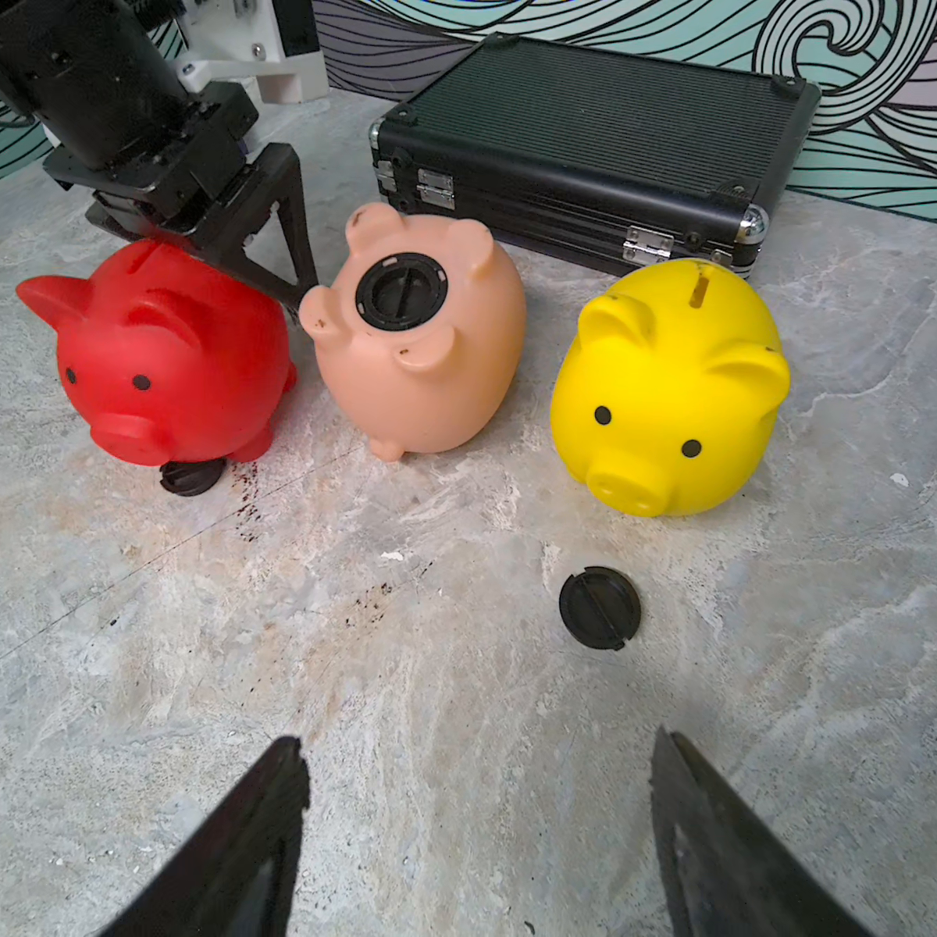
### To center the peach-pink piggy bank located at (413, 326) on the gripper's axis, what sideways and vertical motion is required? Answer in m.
0.025 m left / 0.033 m up.

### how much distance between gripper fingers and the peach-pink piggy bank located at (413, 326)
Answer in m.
0.180 m.

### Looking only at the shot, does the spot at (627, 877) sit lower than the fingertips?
Yes.

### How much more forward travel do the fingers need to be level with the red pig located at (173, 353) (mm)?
181 mm.

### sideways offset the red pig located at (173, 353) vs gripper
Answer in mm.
141 mm left.

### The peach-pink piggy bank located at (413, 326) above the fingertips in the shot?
Yes.

